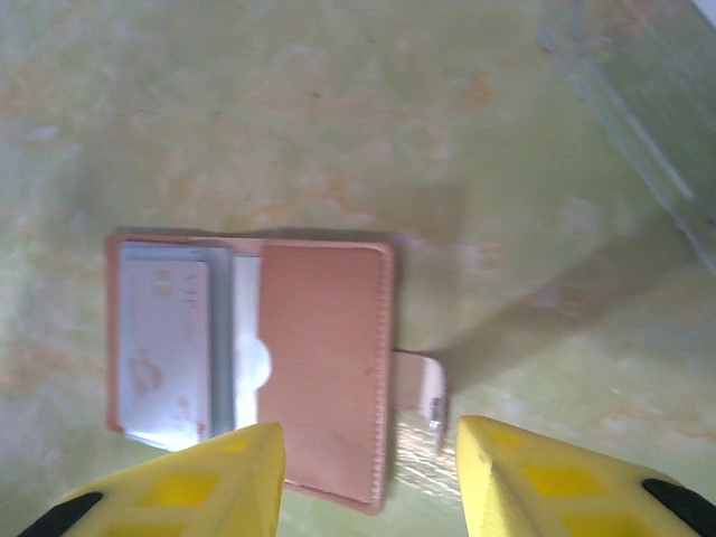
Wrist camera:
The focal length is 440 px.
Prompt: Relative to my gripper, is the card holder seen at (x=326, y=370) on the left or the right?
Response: Left.

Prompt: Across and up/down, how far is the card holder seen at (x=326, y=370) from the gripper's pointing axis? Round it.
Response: Left 2 centimeters, down 4 centimeters.

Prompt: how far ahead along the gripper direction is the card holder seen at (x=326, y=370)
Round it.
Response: 8 centimeters.

